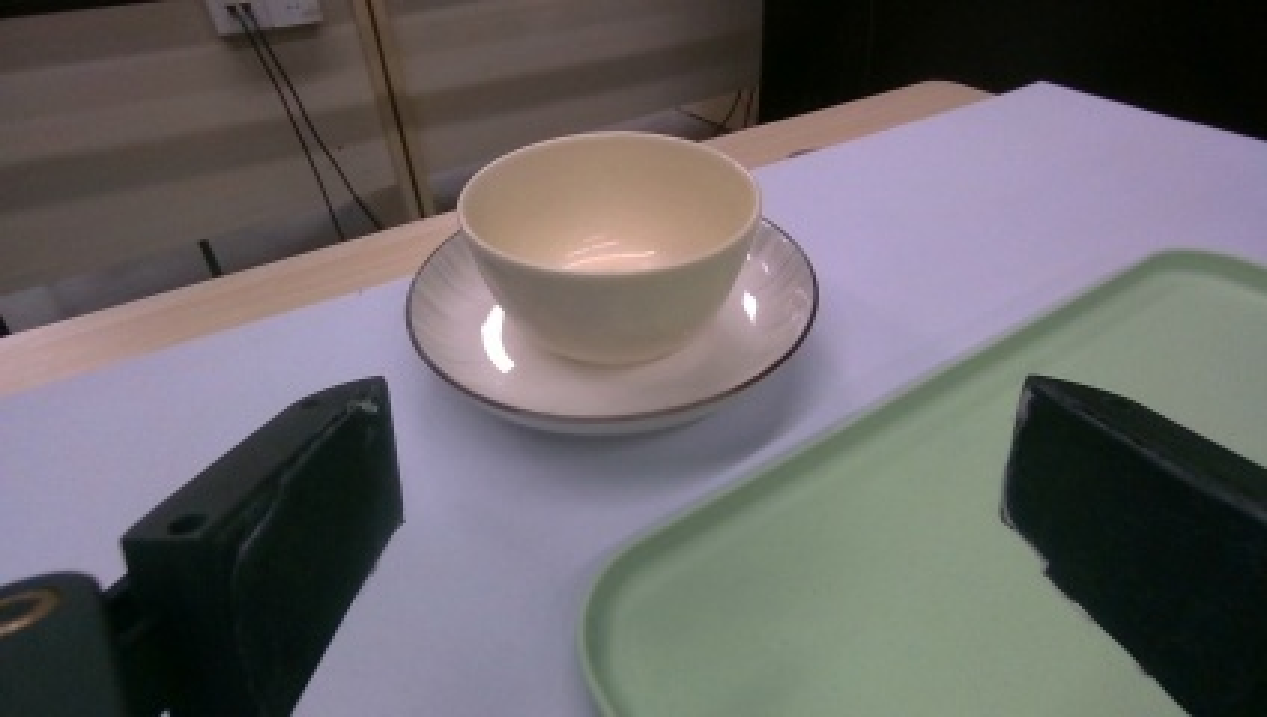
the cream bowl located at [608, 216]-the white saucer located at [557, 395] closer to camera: white saucer
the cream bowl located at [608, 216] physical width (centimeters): 10.1
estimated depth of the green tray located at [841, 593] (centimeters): 20.3
